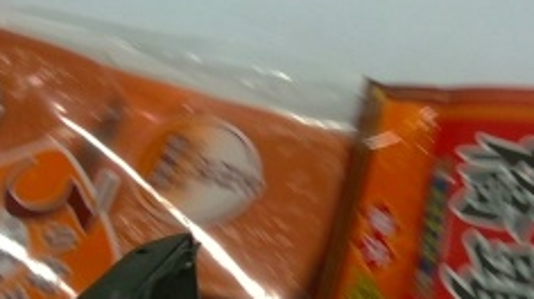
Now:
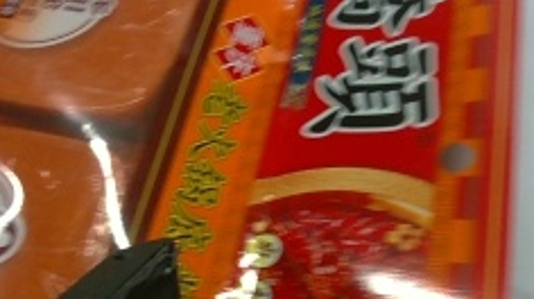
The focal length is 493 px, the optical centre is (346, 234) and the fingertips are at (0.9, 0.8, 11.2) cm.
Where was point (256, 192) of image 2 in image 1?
out of view
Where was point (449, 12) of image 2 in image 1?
out of view
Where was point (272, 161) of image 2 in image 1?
out of view
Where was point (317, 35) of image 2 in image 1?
[442, 222]
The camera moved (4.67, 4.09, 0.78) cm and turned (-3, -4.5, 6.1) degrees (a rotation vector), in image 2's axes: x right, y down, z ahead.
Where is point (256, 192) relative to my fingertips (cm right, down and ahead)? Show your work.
In image 1: out of view, so can't triangulate
Depth ~ 11.9 cm
Right of the camera = (x - centre x) * depth / focal length = (256 - 346) * 11.9 / 493 = -2.2 cm
Down from the camera = (y - centre y) * depth / focal length = (192 - 234) * 11.9 / 493 = -1.0 cm
From the fingertips = (right, down, depth) - fingertips = (-2.2, -1.0, 11.9) - (0.9, 0.8, 11.2) = (-3.1, -1.8, 0.7) cm
Between the fingers? maybe
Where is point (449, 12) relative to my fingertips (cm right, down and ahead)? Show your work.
In image 1: out of view, so can't triangulate
Depth ~ 13.0 cm
Right of the camera = (x - centre x) * depth / focal length = (449 - 346) * 13.0 / 493 = 2.7 cm
Down from the camera = (y - centre y) * depth / focal length = (12 - 234) * 13.0 / 493 = -5.9 cm
From the fingertips = (right, down, depth) - fingertips = (2.7, -5.9, 13.0) - (0.9, 0.8, 11.2) = (1.8, -6.7, 1.8) cm
Between the fingers? no
